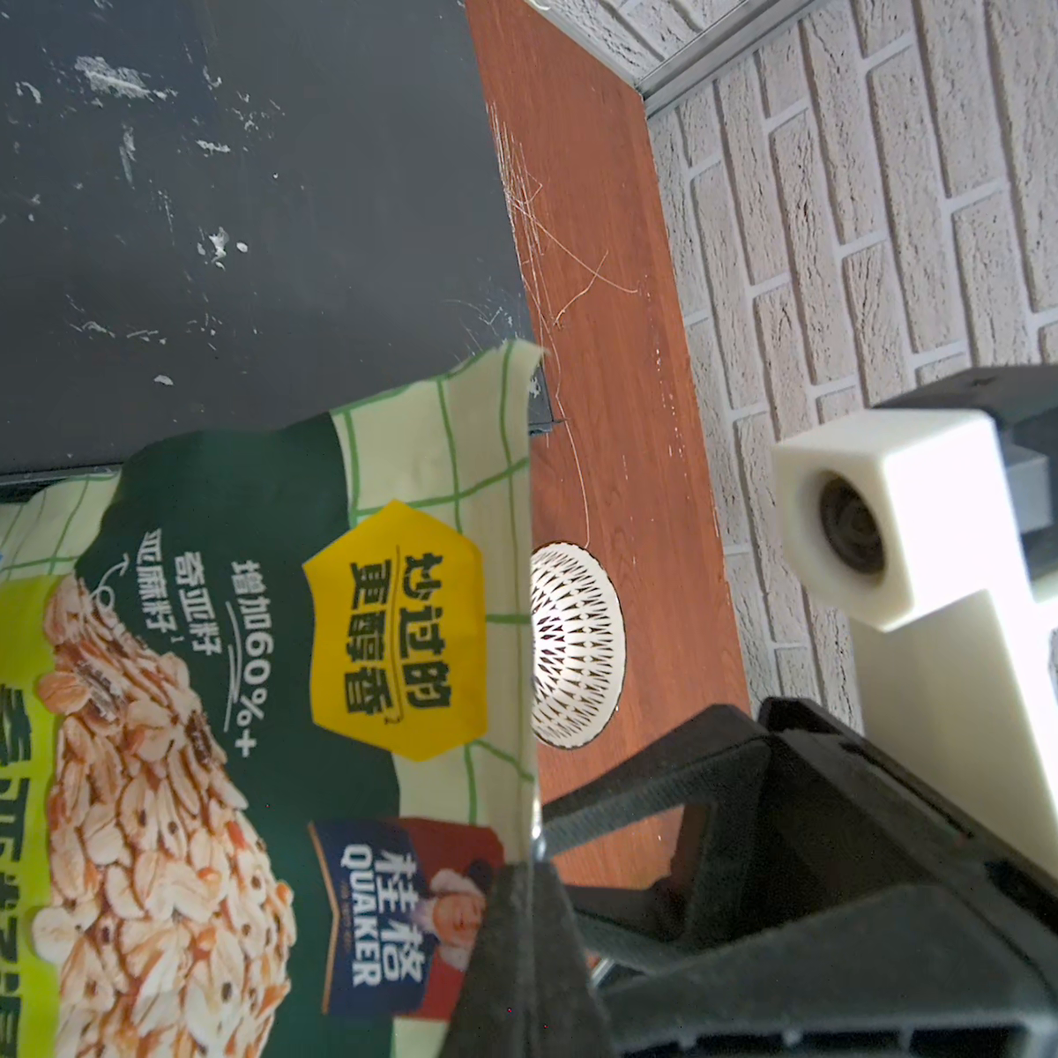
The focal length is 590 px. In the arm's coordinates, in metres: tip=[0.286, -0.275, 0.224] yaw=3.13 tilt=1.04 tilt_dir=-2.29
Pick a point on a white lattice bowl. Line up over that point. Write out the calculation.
White lattice bowl: pixel (575, 619)
Going straight down, the gripper lands at: (448, 859)
Error right in the picture ≈ 0.234 m
Error up in the picture ≈ 0.076 m
Picture right, in the arm's axes = (cos(yaw), sin(yaw)) = (cos(3.13), sin(3.13)) = (-1.000, 0.012)
Picture up, in the arm's axes = (-sin(yaw), cos(yaw)) = (-0.012, -1.000)
Move = error right · picture right + error up · picture up = 0.234 · (-1.000, 0.012) + 0.076 · (-0.012, -1.000) = (-0.235, -0.073) m
Target = tip + move = (0.286, -0.275) + (-0.235, -0.073) = (0.051, -0.348) m
Distance to move = √((-0.235)² + (-0.073)²) = 0.246 m
Lined up before the move (within 0.02 m)? 0.246 ≥ 0.02, so no
